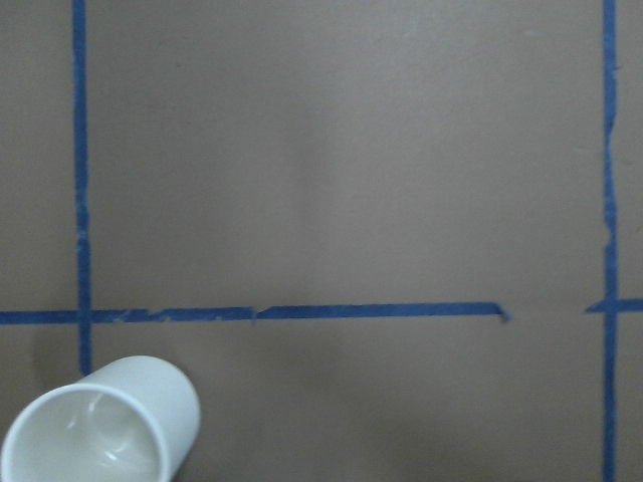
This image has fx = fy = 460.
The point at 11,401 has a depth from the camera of 346 millimetres.
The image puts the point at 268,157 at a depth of 347 millimetres.
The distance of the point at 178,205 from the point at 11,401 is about 193 millimetres.
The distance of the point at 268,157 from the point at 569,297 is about 249 millimetres.
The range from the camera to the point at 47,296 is 346 millimetres.
